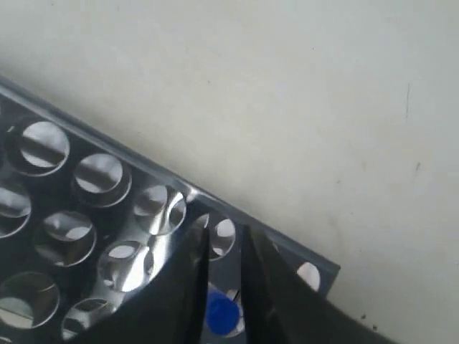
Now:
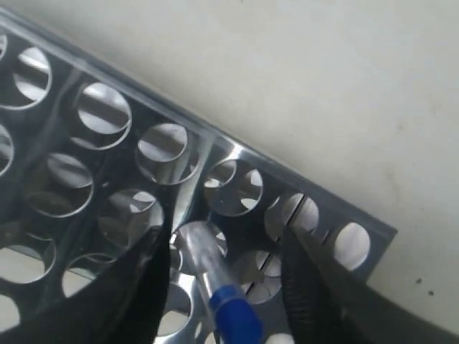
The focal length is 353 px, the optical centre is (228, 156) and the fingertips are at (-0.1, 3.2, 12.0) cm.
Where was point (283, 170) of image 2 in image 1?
[249, 219]
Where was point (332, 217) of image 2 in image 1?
[290, 258]
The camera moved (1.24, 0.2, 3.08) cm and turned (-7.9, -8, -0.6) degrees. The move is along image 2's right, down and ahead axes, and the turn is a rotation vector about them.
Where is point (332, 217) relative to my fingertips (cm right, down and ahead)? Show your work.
Same point in image 1: (290, 258)
Lens distortion: small
Without the rotation = (290, 258) rotated by (7.9, 8, 0.6) degrees = (339, 210)
Parallax in x = 339 - 332 = 7 px, too small to triangulate
Estimated depth ≈ 13.2 cm
Right of the camera = (x - centre x) · depth / focal length = (332 - 228) · 13.2 / 353 = 3.9 cm
Down from the camera = (y - centre y) · depth / focal length = (217 - 156) · 13.2 / 353 = 2.3 cm
Offset = (right, down, depth) - fingertips = (3.9, 2.3, 13.2) - (-0.1, 3.2, 12.0) = (4.0, -0.9, 1.2) cm
Between the fingers? maybe
